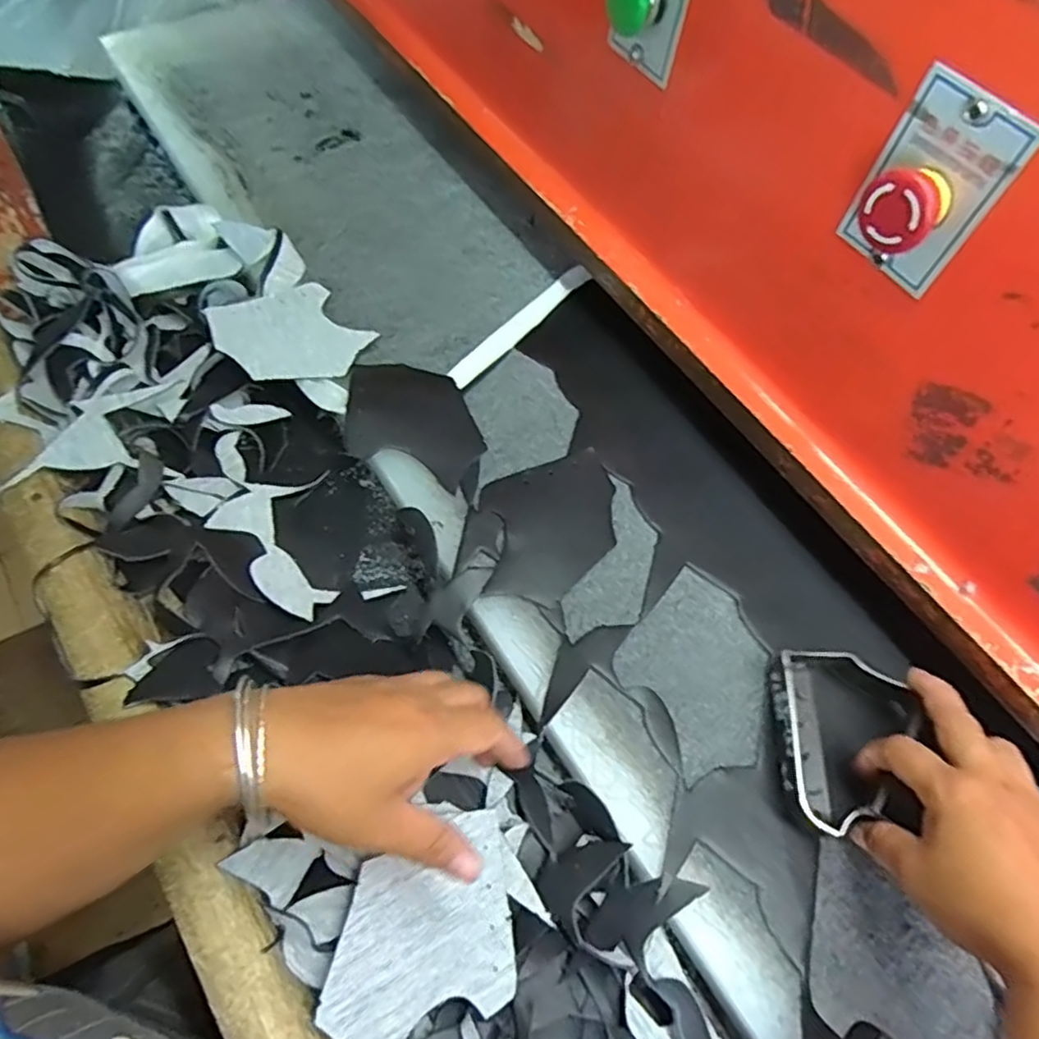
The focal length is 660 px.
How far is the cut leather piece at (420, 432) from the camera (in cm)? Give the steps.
Endpoints: (348, 394), (487, 449)
Actual size ≈ 11.9 cm
Size in the image = √((487 − 348)² + (449 − 394)²) = 149 px
Distance = focal length × actual size / size in the image = 660 × 11.9 / 149 = 52.7 cm
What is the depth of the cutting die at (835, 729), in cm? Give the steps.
Endpoints: (838, 651), (838, 839)
Actual size ≈ 11.8 cm
Size in the image = 839 − 651 = 188 px
Distance = focal length × actual size / size in the image = 660 × 11.8 / 188 = 41.4 cm
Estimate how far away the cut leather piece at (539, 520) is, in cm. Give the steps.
Endpoints: (552, 461), (552, 607)
Actual size ≈ 10.9 cm
Size in the image = 607 − 461 = 146 px
Distance = focal length × actual size / size in the image = 660 × 10.9 / 146 = 49.3 cm
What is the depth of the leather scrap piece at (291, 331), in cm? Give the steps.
Endpoints: (205, 312), (377, 335)
Actual size ≈ 14.8 cm
Size in the image = √((377 − 205)² + (335 − 312)²) = 174 px
Distance = focal length × actual size / size in the image = 660 × 14.8 / 174 = 56.1 cm
